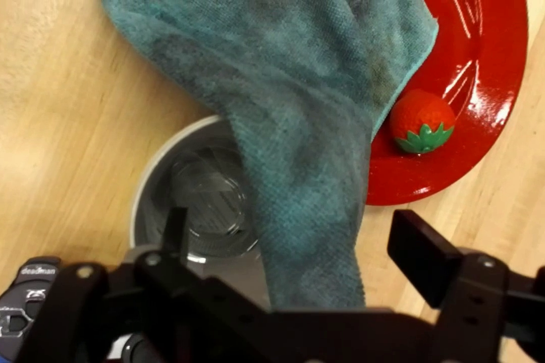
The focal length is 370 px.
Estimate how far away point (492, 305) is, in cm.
8.9
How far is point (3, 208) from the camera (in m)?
0.245
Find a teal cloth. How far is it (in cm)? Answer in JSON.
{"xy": [298, 141], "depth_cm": 14.4}
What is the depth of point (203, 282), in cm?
9.6
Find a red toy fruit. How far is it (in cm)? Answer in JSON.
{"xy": [422, 121], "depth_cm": 26.9}
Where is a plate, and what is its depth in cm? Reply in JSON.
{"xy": [499, 85], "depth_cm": 30.4}
